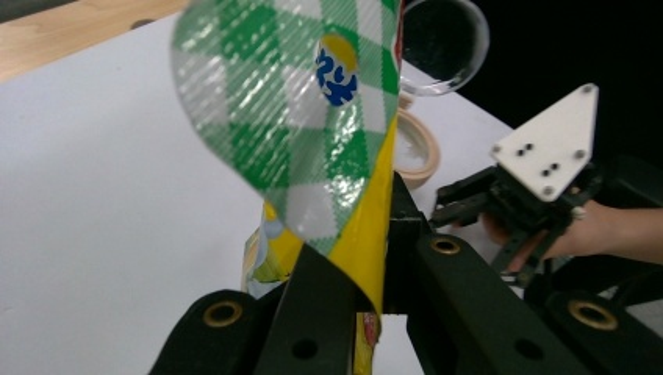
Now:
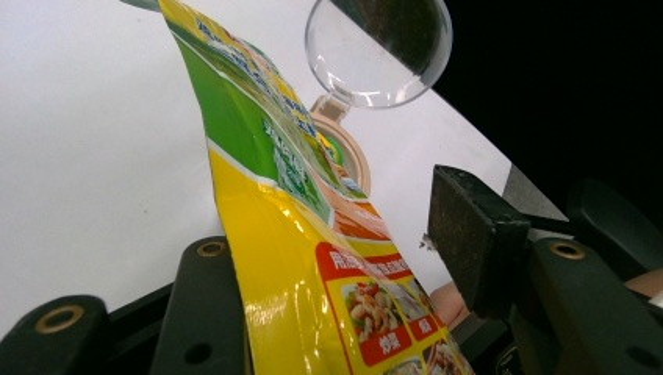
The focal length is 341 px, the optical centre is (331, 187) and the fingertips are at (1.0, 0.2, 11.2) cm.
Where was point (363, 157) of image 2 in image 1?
[431, 132]
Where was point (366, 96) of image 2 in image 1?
[431, 87]
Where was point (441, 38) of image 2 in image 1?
[481, 35]
